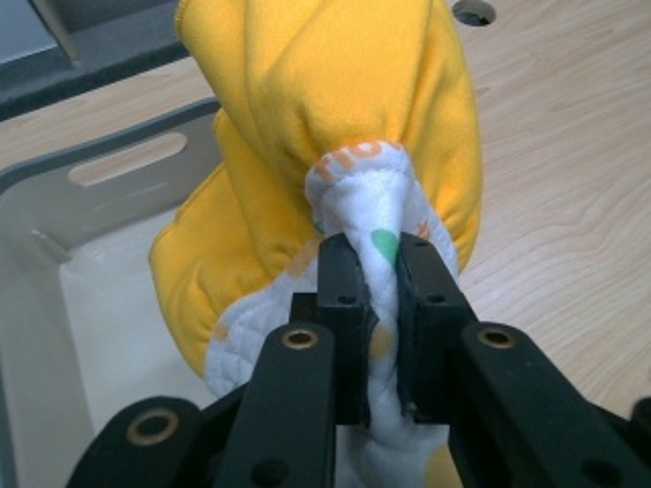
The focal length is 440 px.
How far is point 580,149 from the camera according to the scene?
1.305 ft

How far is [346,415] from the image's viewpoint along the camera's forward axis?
80 millimetres

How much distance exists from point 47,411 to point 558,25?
1.908ft

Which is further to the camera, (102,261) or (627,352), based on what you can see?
(102,261)

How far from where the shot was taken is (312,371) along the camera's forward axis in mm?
65

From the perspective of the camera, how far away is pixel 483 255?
13.69 inches

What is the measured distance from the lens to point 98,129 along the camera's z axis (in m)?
0.42

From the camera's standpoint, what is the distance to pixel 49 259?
33.5 cm

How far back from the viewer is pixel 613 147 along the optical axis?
399 millimetres

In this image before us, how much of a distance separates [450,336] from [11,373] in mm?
254

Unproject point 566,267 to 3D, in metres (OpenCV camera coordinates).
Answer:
(0.188, 0.018, 0.342)

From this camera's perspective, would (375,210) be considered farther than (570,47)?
No

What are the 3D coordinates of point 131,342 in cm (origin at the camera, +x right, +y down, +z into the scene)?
(-13.9, 7.1, 31.6)

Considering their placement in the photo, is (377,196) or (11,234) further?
(11,234)

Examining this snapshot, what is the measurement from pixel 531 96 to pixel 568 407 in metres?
0.44

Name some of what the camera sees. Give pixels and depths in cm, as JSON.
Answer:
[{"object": "yellow cloth", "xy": [344, 112], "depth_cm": 9.6}]

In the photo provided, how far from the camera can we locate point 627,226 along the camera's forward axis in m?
0.36

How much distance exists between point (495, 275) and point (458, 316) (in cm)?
28.4
